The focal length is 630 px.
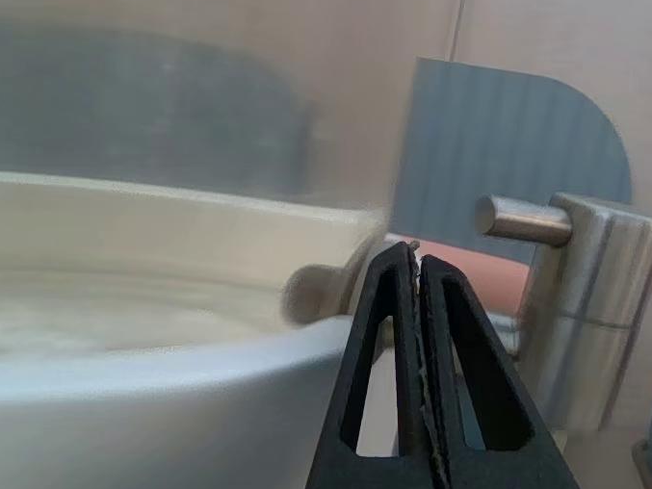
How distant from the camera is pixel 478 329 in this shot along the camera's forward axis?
4.36 inches

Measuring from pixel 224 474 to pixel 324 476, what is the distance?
52 mm

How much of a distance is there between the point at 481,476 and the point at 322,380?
5.7 cm

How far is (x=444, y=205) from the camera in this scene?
115.2cm

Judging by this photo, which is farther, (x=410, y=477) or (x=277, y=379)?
(x=277, y=379)

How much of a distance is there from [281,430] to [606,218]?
3.60 inches

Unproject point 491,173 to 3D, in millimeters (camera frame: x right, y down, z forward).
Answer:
(294, -124, 1116)

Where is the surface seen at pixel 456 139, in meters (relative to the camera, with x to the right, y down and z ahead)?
(0.235, -0.187, 1.131)

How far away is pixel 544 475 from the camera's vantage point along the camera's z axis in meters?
0.080

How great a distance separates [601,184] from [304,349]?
1.038 meters

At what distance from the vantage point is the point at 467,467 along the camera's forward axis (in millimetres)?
82

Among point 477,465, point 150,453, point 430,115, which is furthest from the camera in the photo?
point 430,115

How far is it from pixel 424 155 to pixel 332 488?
1104 millimetres

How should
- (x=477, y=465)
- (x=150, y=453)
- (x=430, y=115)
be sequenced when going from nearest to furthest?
(x=477, y=465) < (x=150, y=453) < (x=430, y=115)

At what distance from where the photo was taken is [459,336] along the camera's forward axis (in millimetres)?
116

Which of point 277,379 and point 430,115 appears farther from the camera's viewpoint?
point 430,115

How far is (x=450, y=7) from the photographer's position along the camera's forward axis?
1.159 metres

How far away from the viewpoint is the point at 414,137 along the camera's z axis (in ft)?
3.802

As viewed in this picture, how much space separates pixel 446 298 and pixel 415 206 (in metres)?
1.063

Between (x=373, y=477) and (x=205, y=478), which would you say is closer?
(x=373, y=477)

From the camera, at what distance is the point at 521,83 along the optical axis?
3.553 feet

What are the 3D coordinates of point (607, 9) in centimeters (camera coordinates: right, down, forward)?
(46.9, -39.1, 105.5)

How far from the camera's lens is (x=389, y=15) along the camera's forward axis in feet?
3.905
